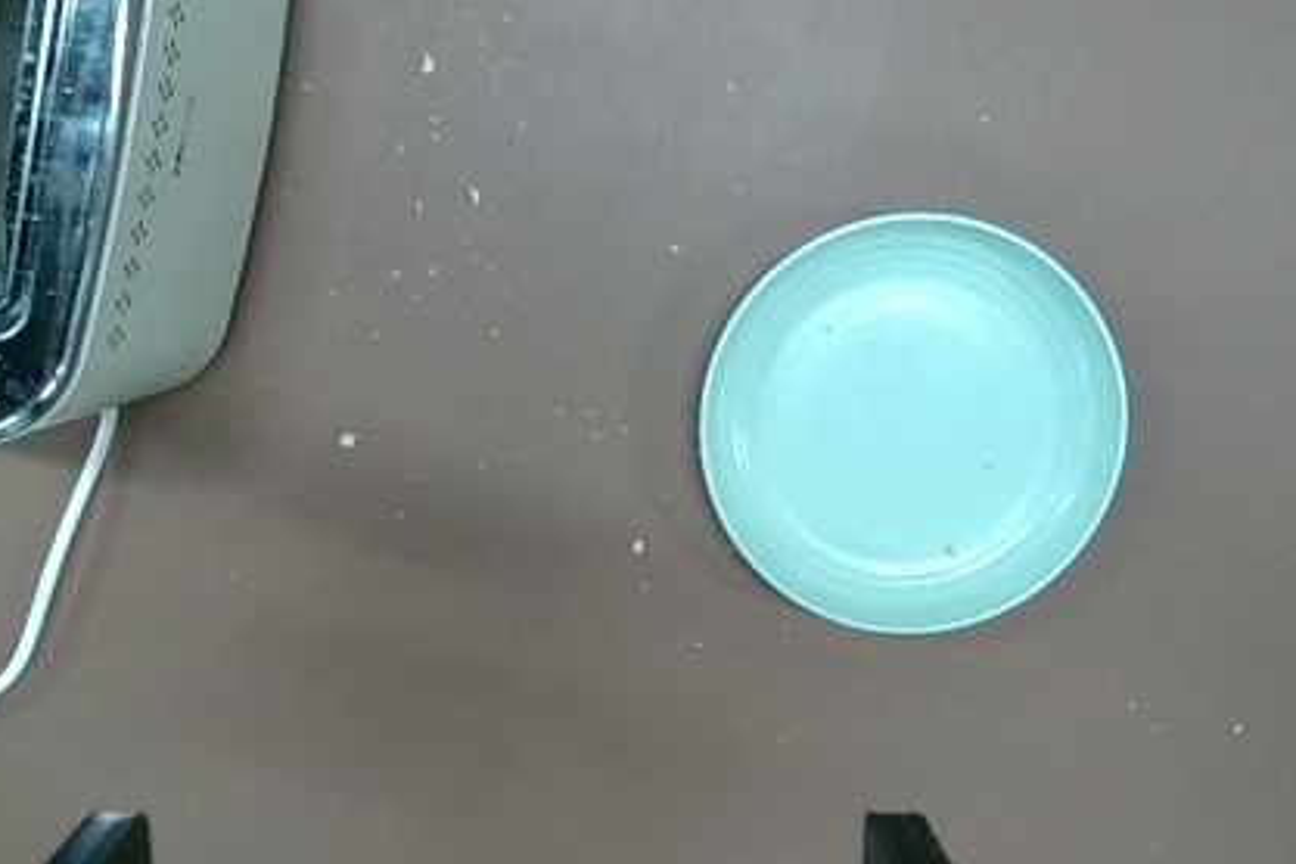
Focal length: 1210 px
Measured from the camera, the blue plate located at (912, 393) is 22.6 inches away.
The physical width of the blue plate located at (912, 393) comes out to 7.8 inches.
Measured point to point, the blue plate located at (912, 393) and the toaster located at (29, 268) are 15.1 inches apart.
From the lens, the toaster is about 16.0 inches away.
